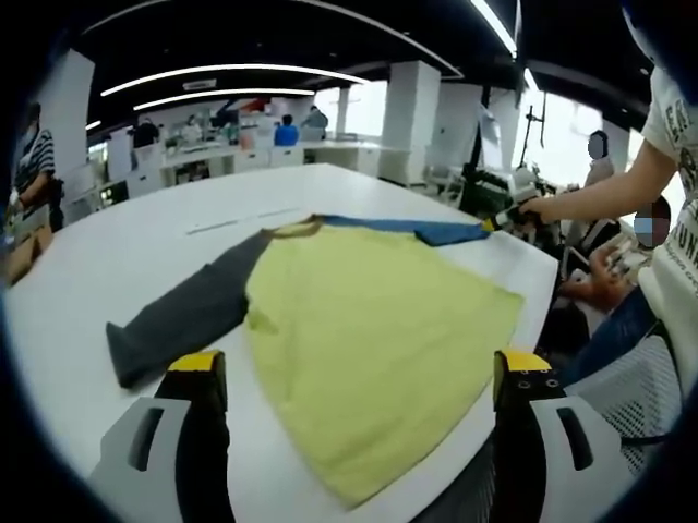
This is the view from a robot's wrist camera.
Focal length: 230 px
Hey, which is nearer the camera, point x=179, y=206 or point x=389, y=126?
Point x=179, y=206.

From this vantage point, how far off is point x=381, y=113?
4.60 m.

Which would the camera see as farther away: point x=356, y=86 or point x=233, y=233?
Point x=356, y=86.

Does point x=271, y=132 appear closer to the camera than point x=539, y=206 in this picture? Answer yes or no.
No.

